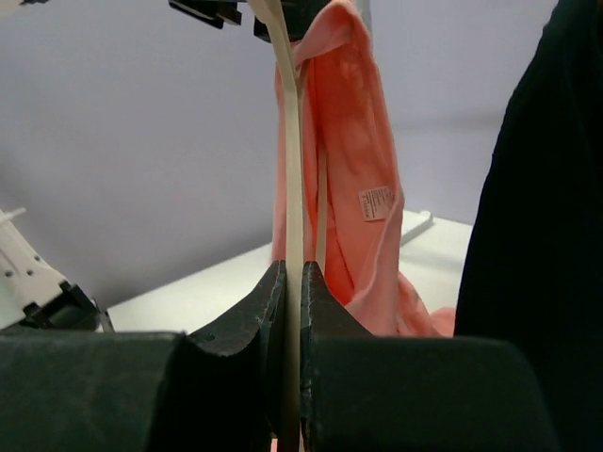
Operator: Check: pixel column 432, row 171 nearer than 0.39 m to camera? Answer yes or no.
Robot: No
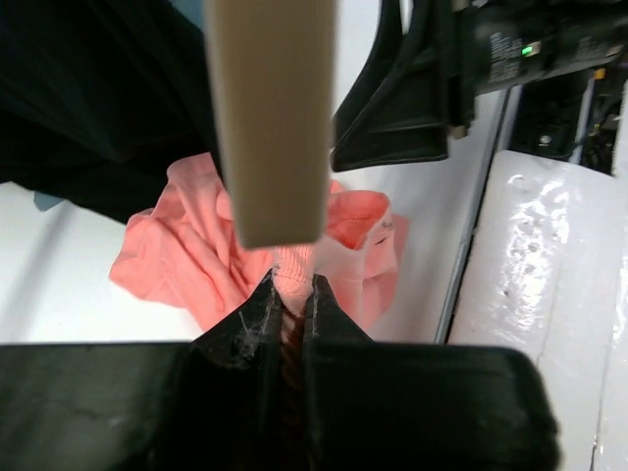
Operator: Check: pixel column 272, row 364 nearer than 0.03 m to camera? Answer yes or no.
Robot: No
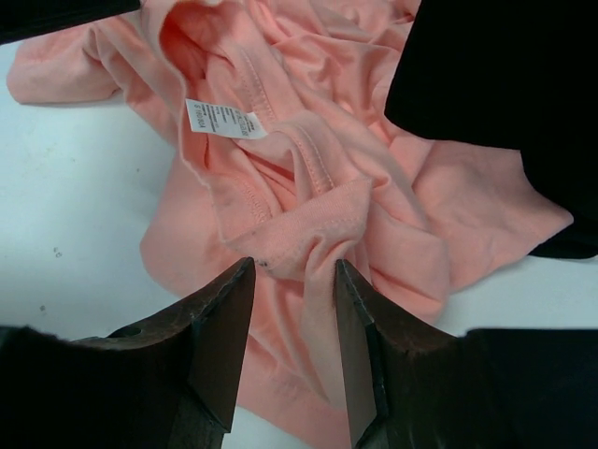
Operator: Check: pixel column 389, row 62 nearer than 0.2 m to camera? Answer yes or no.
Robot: No
